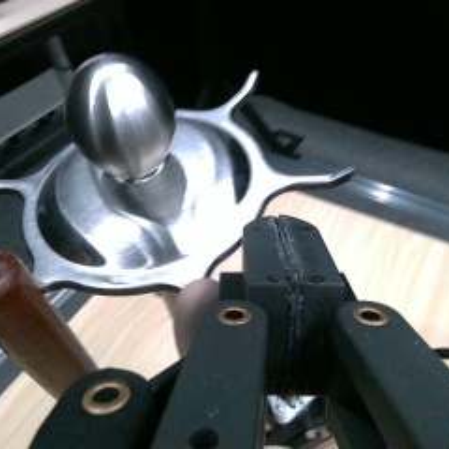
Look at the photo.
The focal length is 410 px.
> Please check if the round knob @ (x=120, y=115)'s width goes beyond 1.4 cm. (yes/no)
yes
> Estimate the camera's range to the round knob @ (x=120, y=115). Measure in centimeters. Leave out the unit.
10.9
